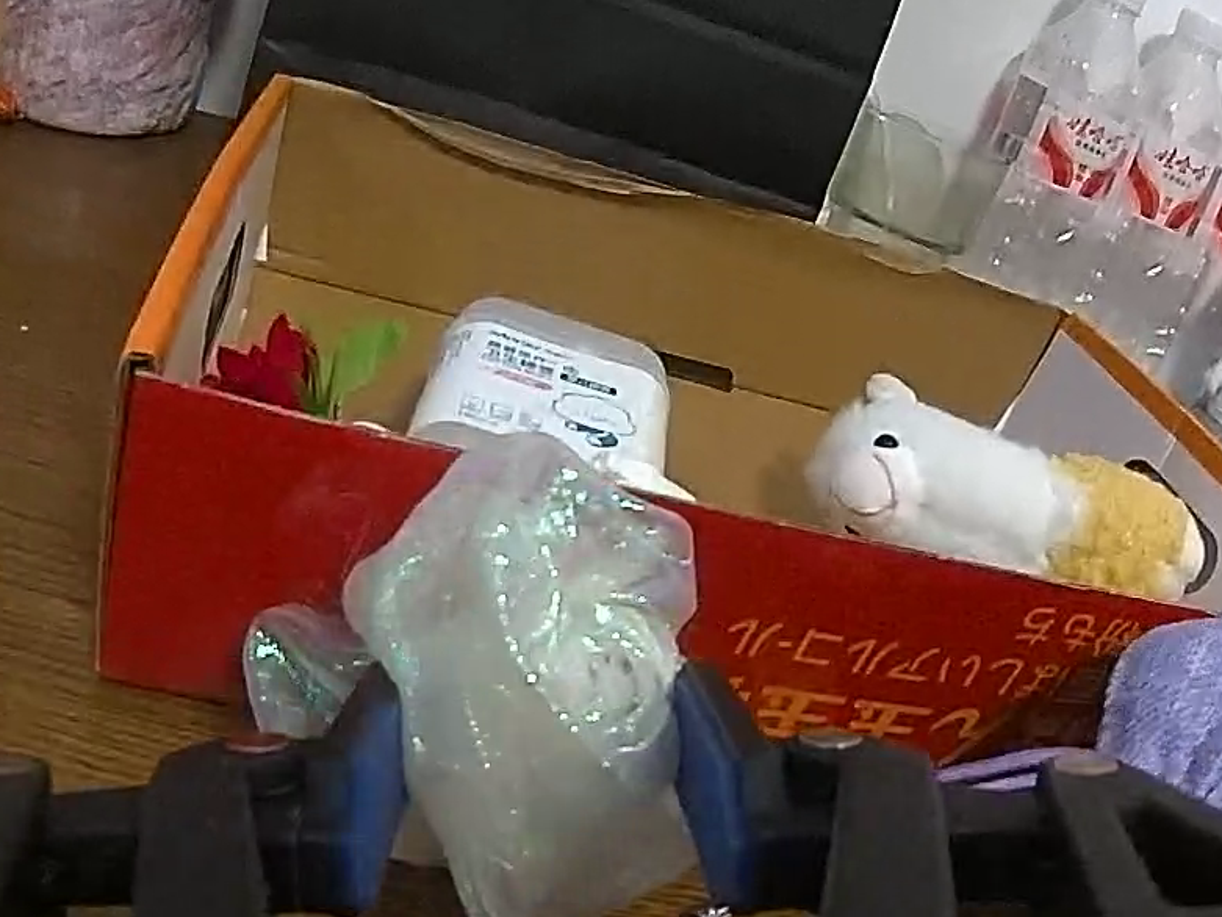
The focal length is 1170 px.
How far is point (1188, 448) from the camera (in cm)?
37.4
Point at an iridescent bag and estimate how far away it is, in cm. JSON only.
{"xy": [531, 684], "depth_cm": 13.1}
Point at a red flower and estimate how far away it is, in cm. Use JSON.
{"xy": [274, 366], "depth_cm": 23.7}
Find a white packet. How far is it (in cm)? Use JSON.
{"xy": [554, 388], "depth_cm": 29.8}
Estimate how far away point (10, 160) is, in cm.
44.1
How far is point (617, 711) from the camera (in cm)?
13.1
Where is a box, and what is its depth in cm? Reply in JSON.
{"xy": [274, 562], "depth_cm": 20.5}
